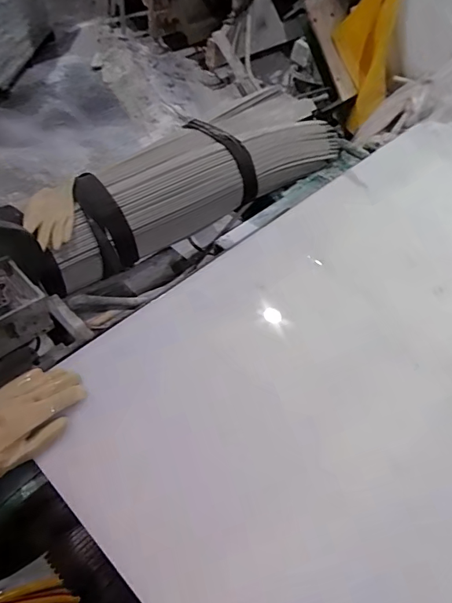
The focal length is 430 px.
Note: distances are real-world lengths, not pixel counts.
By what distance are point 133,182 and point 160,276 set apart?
0.344m

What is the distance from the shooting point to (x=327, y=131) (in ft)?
4.080

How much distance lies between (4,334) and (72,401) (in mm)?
156

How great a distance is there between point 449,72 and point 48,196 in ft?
3.764

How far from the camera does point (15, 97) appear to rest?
2.348 m

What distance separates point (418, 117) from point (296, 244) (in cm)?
73.4

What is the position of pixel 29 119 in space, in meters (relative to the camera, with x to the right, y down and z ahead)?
(-1.054, -0.976, 2.309)

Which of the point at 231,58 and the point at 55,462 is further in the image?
the point at 231,58

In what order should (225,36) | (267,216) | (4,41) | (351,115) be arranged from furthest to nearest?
(225,36) → (4,41) → (351,115) → (267,216)

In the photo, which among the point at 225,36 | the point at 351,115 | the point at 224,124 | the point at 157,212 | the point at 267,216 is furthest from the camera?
the point at 225,36

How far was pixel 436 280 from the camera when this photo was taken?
888mm

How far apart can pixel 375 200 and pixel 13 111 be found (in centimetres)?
220.9

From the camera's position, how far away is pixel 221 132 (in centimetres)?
115.5

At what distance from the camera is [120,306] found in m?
0.884

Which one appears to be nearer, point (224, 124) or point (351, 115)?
point (224, 124)

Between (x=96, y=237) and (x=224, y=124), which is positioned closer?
(x=96, y=237)

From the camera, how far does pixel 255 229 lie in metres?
0.919

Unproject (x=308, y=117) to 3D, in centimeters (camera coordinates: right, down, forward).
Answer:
(24.3, -54.4, 128.0)

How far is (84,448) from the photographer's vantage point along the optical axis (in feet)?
2.066

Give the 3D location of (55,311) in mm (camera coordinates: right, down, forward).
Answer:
(-312, 19, 787)

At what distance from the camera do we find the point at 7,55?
7.758ft

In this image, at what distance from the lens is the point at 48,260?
925 mm

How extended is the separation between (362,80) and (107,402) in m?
1.201
